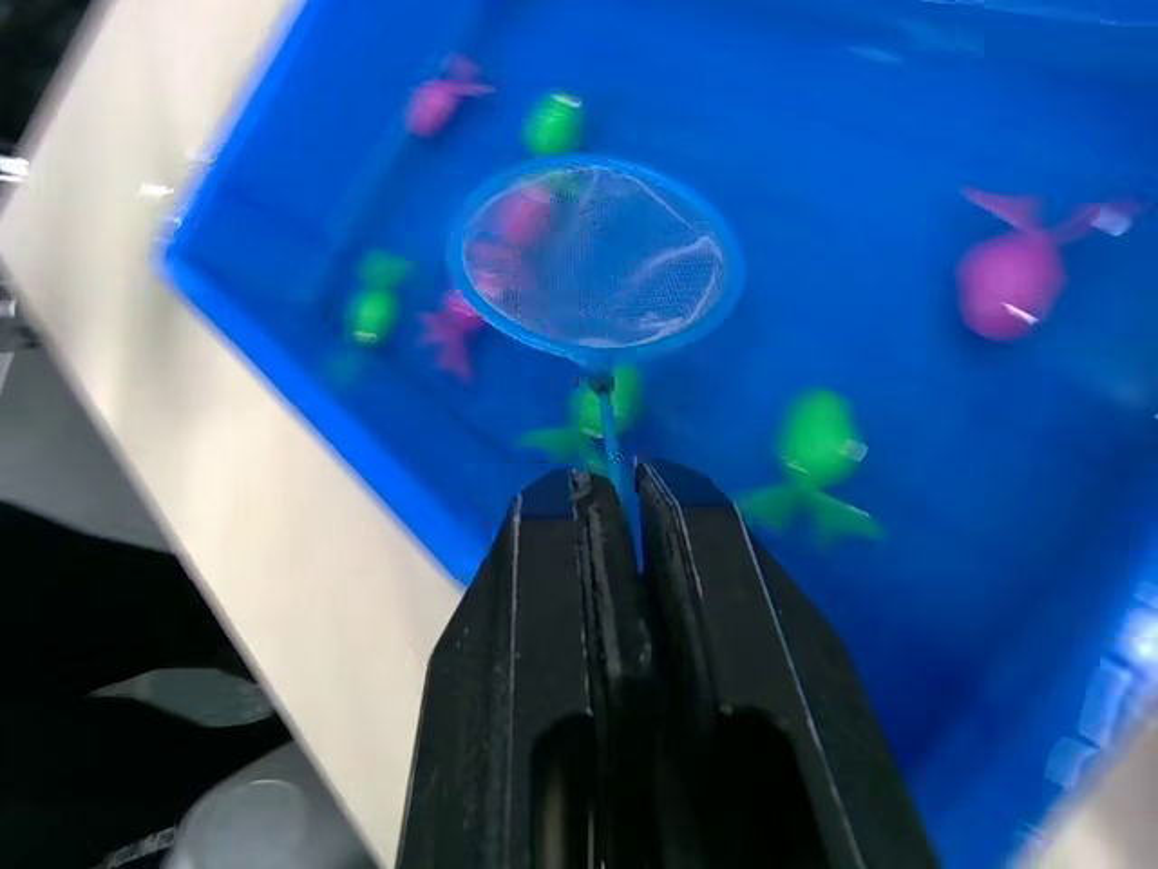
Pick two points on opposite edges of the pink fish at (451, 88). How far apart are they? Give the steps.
Actual size ≈ 3.7 cm
Opposite edges: (406, 123), (476, 70)
Size in the image = √((476 − 406)² + (123 − 70)²) = 88 px
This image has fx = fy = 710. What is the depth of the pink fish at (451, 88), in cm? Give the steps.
Distance from the camera = focal length × actual size ÷ size in the image = 710 × 3.7 ÷ 88 = 29.9 cm
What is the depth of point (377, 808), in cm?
26.1
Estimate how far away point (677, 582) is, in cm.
6.7
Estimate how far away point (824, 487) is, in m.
0.181
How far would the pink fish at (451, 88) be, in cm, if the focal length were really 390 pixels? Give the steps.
Distance from the camera = focal length × actual size ÷ size in the image = 390 × 3.7 ÷ 88 = 16.4 cm
